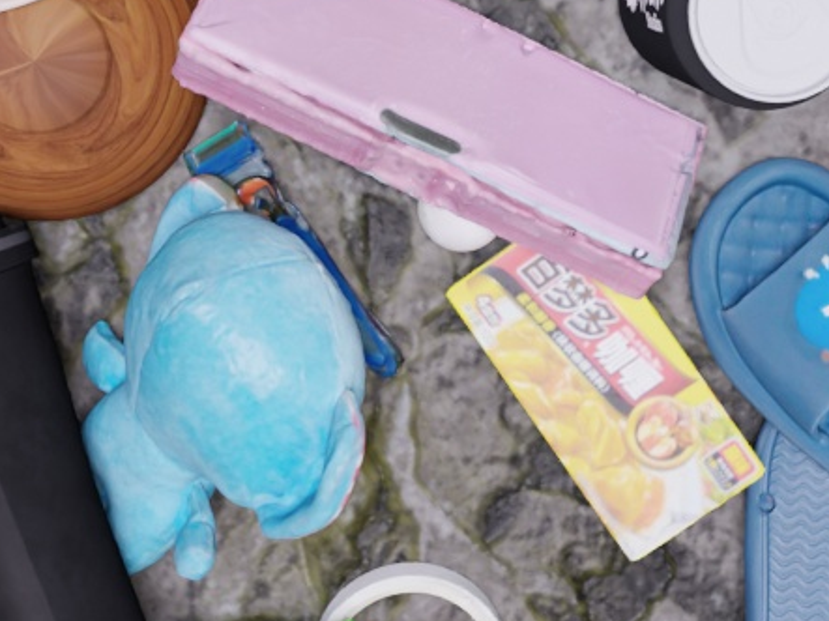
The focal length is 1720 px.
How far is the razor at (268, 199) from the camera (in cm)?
78.9
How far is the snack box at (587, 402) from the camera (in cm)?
79.0
